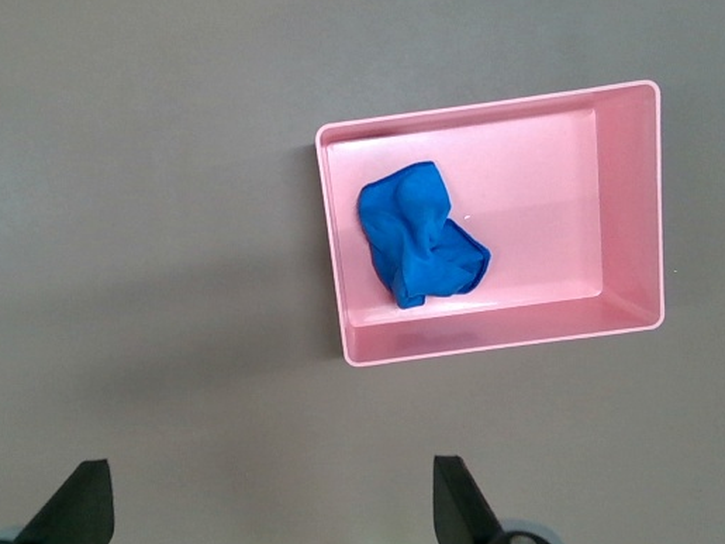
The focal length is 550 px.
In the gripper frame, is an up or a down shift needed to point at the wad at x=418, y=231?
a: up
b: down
a
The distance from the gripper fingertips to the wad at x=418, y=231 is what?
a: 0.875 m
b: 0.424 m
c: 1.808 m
b
